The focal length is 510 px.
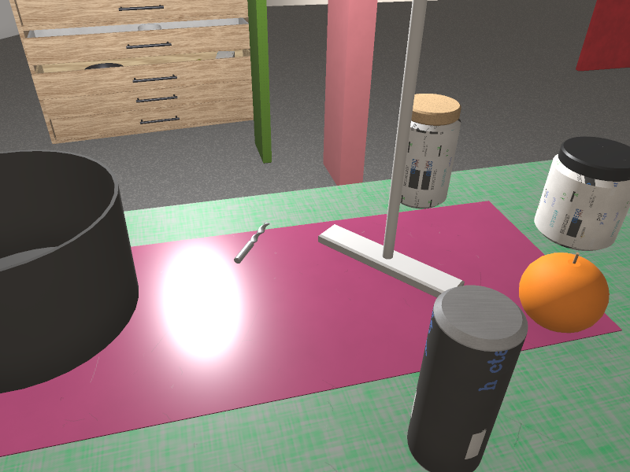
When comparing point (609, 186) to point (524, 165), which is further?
point (524, 165)

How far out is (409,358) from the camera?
1.433 ft

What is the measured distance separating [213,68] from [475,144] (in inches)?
45.92

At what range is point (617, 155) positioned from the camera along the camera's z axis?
0.54 metres

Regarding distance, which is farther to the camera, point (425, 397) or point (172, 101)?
point (172, 101)

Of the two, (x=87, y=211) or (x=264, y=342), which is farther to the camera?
(x=87, y=211)

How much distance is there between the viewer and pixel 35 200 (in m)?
0.52

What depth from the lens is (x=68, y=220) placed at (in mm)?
533

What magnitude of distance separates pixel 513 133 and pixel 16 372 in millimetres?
2347

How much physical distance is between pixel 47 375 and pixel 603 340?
18.72 inches

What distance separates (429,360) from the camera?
0.31 meters

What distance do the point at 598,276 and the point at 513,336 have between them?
206 millimetres

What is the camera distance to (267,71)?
6.090 ft

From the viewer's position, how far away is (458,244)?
1.888 ft

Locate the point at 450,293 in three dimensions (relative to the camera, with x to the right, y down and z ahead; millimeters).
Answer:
(81, 34, 306)

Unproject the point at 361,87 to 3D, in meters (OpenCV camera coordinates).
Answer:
(0.155, -0.491, 1.692)

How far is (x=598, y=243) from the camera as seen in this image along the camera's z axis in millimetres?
558
